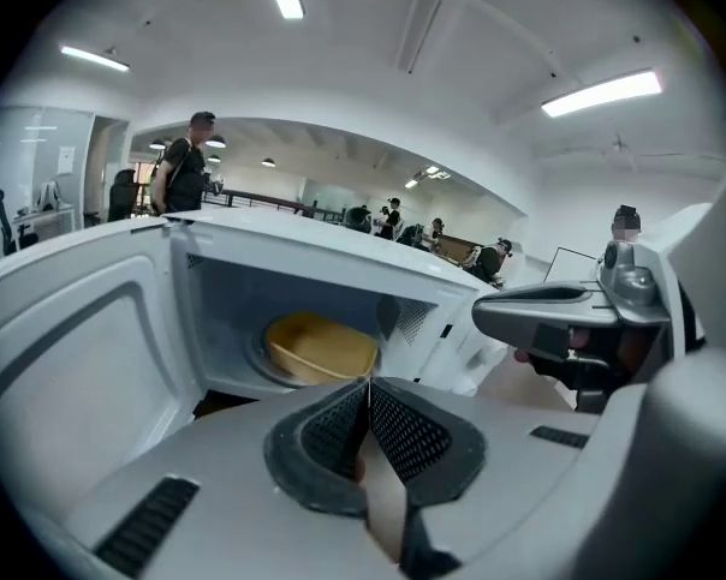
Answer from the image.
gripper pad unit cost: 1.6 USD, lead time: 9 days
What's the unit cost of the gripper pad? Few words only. 1.6 USD per pad
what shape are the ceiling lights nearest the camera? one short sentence They are long, narrow rectangles.
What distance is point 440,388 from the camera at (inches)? about 9.1 in
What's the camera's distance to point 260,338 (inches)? about 12.0 in
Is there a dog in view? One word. No
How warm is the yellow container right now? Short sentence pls I can't tell its temperature from a photo.
